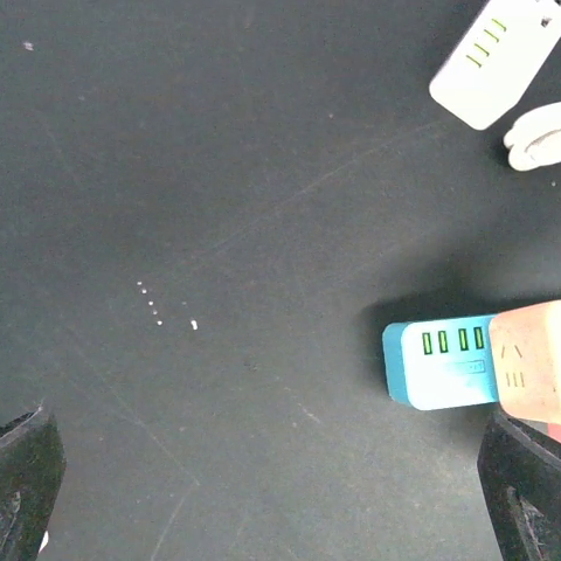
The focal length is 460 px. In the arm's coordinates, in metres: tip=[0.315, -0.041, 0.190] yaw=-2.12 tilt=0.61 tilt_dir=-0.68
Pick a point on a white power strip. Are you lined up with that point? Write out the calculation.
White power strip: at (513, 35)
Spot straight below the gripper: (243, 383)
Error right in the image ≈ 0.164 m
Error up in the image ≈ 0.214 m
Image right, in the arm's axes = (cos(yaw), sin(yaw)) = (cos(-2.12), sin(-2.12)) = (-0.522, -0.853)
Image up, in the arm's axes = (-sin(yaw), cos(yaw)) = (0.853, -0.522)
Move = error right × image right + error up × image up = 0.164 × (-0.522, -0.853) + 0.214 × (0.853, -0.522) = (0.097, -0.252) m
Goal = tip + move = (0.315, -0.041) + (0.097, -0.252) = (0.412, -0.293) m
Distance to move = √(0.097² + (-0.252)²) = 0.270 m
Lined up (within 0.02 m)? 0.270 ≥ 0.02, so no
